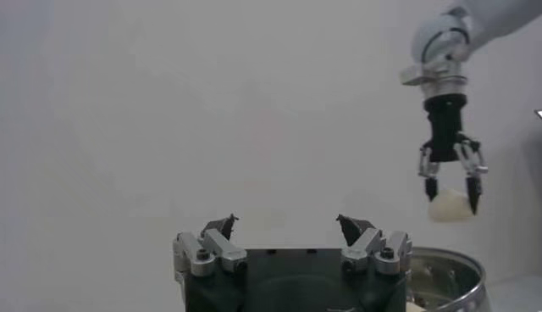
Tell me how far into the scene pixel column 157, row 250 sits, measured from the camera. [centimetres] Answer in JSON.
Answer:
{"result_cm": 62.2}
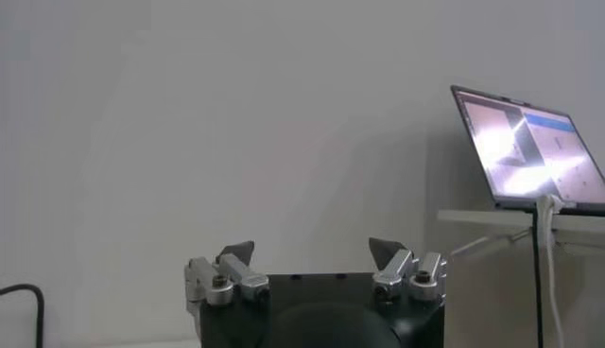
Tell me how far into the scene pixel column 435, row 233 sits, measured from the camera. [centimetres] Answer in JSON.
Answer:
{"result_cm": 69.9}
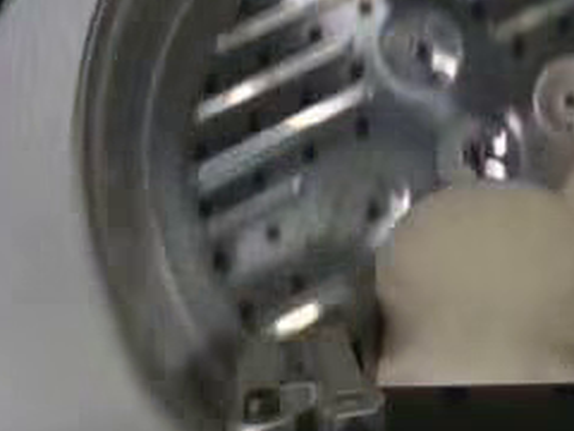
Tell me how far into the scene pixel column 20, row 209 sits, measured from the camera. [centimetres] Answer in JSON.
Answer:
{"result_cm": 51.4}
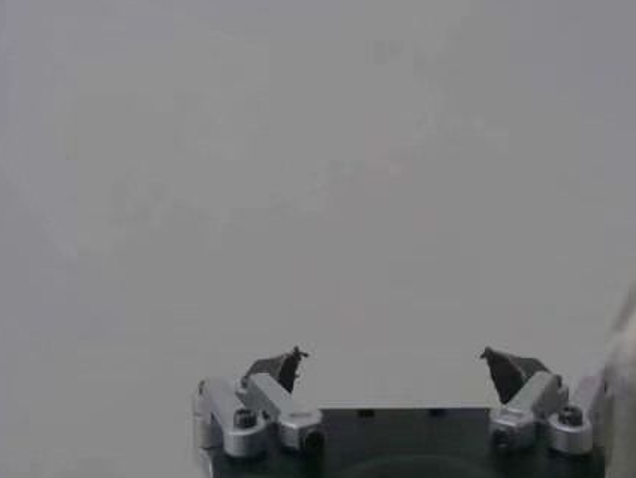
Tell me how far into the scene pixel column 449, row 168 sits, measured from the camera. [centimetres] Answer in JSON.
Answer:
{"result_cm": 53.6}
